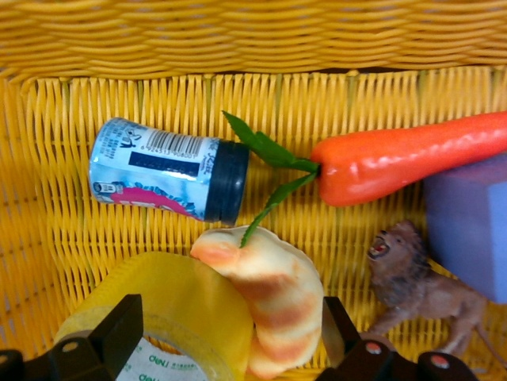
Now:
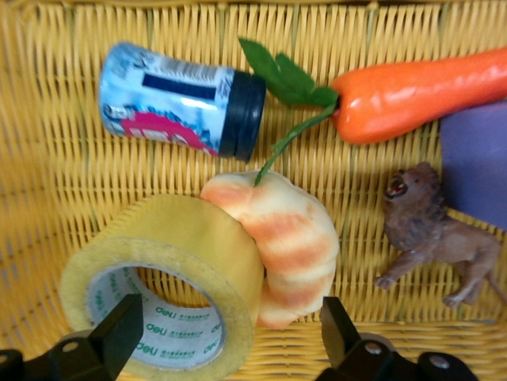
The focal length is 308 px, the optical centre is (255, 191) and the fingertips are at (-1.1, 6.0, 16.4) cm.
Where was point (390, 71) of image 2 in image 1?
[369, 139]
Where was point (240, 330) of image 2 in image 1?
out of view
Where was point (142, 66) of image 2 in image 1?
[129, 145]
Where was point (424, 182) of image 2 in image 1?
[406, 242]
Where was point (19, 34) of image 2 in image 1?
[18, 105]
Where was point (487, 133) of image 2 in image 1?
[464, 200]
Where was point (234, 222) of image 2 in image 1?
[222, 280]
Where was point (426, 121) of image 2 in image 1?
[406, 184]
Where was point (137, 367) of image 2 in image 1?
out of view
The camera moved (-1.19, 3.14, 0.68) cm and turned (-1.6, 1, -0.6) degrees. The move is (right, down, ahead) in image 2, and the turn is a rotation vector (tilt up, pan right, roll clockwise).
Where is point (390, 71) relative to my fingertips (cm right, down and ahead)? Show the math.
In image 1: (369, 139)
Lens distortion: small
With the camera's turn undone = (369, 139) rotated by (1.6, -1, 0.6) degrees = (364, 132)
Shift in y = 132 - 71 = 61 px
Pixels from centre = 132 - 191 = -59 px
Depth = (focal length * move down - pixels from centre * move ahead) / shift = (308 * 3.14 - (-59) * 0.68) / 61 = (967.12 - (-40.12)) / 61 = 1007.24 / 61 = 16.5 cm
Right of the camera ~ 7.4 cm
Down from the camera ~ -6.6 cm
Offset = (right, down, depth) - fingertips = (7.4, -6.6, 16.5) - (-1.1, 6.0, 16.4) = (8.5, -12.6, 0.1) cm
Is that point where the fingertips would close? no
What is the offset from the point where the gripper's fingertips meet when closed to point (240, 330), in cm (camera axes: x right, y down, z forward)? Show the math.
In image 1: out of view, so can't triangulate
Depth ~ 16.2 cm
Right of the camera = (x - centre x) * depth / focal length = (240 - 255) * 16.2 / 308 = -0.8 cm
Down from the camera = (y - centre y) * depth / focal length = (330 - 191) * 16.2 / 308 = 7.3 cm
Offset = (right, down, depth) - fingertips = (-0.8, 7.3, 16.2) - (-1.1, 6.0, 16.4) = (0.3, 1.3, -0.2) cm
Is that point where the fingertips would close? maybe
